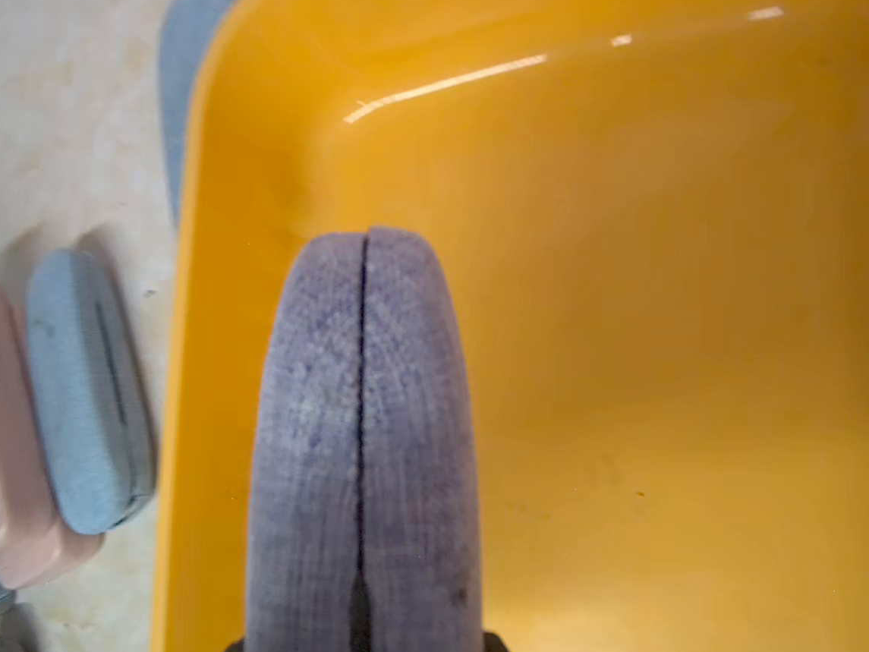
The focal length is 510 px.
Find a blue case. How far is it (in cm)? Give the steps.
Location: (82, 359)
Opposite edges: (55, 252), (115, 525)
Span in the image = sqrt((115 - 55)^2 + (525 - 252)^2) = 280 px
Physical span ≈ 15.5 cm
Depth = focal length * physical span / span in the image = 510 * 15.5 / 280 = 28.2 cm
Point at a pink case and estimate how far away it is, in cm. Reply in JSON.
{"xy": [1, 530], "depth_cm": 26.8}
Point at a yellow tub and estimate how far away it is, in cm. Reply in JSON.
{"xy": [750, 175], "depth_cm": 17.3}
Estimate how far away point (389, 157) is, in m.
0.233
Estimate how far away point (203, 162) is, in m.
0.202
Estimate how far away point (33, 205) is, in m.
0.380
